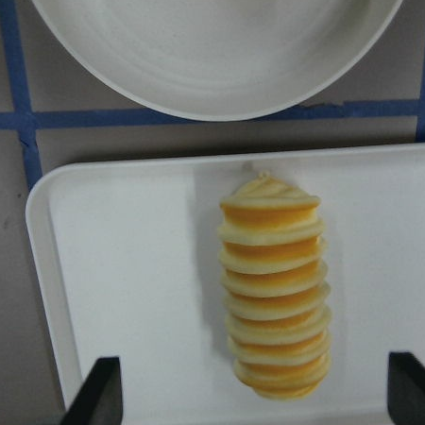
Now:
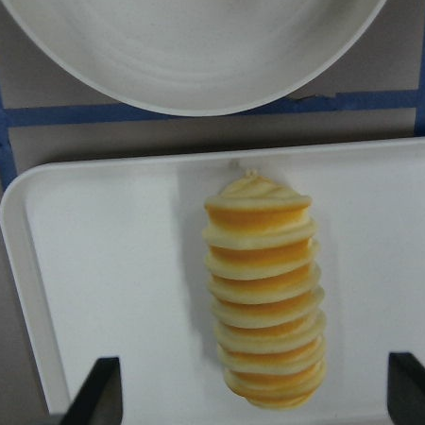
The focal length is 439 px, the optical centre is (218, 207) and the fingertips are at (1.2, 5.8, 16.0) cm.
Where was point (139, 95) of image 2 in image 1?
[161, 101]
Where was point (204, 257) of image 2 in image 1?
[218, 253]
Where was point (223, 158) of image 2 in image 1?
[237, 160]
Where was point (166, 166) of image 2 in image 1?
[183, 167]
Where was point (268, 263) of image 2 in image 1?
[279, 259]
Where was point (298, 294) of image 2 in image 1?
[307, 288]
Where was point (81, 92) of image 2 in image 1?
[107, 96]
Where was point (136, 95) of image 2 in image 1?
[158, 101]
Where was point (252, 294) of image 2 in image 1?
[264, 287]
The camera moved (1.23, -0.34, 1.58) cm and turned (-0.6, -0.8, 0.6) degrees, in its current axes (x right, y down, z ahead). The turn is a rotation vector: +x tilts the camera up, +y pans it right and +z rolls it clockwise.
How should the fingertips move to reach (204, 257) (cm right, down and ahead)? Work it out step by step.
Same point in image 1: (218, 253)
Lens distortion: small
Corrected for the turn = (218, 253) rotated by (0.6, 0.8, -0.6) degrees = (225, 248)
Disparity in x = 225 - 204 = 21 px
Pixels from centre = 225 - 218 = 7 px
Depth = (focal length * move right - pixels from centre * move ahead) / disparity = (439 * 1.23 - 7 * 1.58) / 21 = (539.97 - 11.06) / 21 = 528.91 / 21 = 25.2 cm
Right of the camera = (x - centre x) * depth / focal length = (204 - 218) * 25.2 / 439 = -0.8 cm
Down from the camera = (y - centre y) * depth / focal length = (257 - 207) * 25.2 / 439 = 2.9 cm
Offset = (right, down, depth) - fingertips = (-0.8, 2.9, 25.2) - (1.2, 5.8, 16.0) = (-2.0, -2.9, 9.2) cm
Between the fingers? no
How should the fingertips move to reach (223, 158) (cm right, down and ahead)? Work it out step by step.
Same point in image 1: (237, 160)
Lens distortion: small
Corrected for the turn = (237, 160) rotated by (0.6, 0.8, -0.6) degrees = (243, 155)
Disparity in x = 243 - 223 = 20 px
Pixels from centre = 243 - 218 = 25 px
Depth = (focal length * move right - pixels from centre * move ahead) / disparity = (439 * 1.23 - 25 * 1.58) / 20 = (539.97 - 39.5) / 20 = 500.47 / 20 = 25.0 cm
Right of the camera = (x - centre x) * depth / focal length = (223 - 218) * 25.0 / 439 = 0.3 cm
Down from the camera = (y - centre y) * depth / focal length = (158 - 207) * 25.0 / 439 = -2.8 cm
Offset = (right, down, depth) - fingertips = (0.3, -2.8, 25.0) - (1.2, 5.8, 16.0) = (-0.9, -8.6, 9.0) cm
Between the fingers? no
